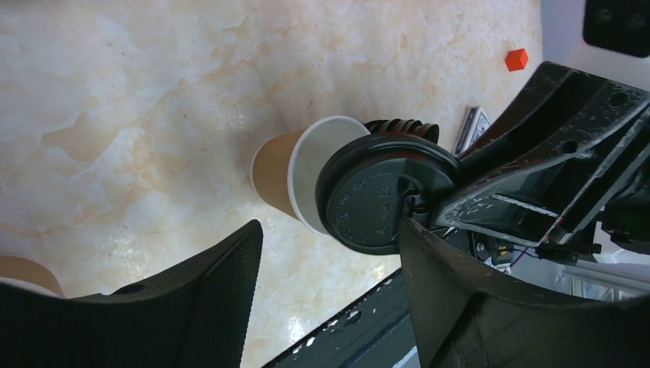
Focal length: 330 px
Is the lid right of the gripper or left of it? Return JSON.
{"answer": "right"}
Estimate the left/right move needed to align the gripper with the cup at pixel x=290, y=160. Report lengths in m. No need to be exact. Return JSON. Count left as positive.
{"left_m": 0.03}
The cup at pixel x=290, y=160: still ahead of the fingertips after they advance 0.04m in the direction they face? Return JSON.
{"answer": true}
In the approach direction, what's the distance between the fingertips and the lid (m)? No need to be exact. Return JSON.
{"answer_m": 0.04}
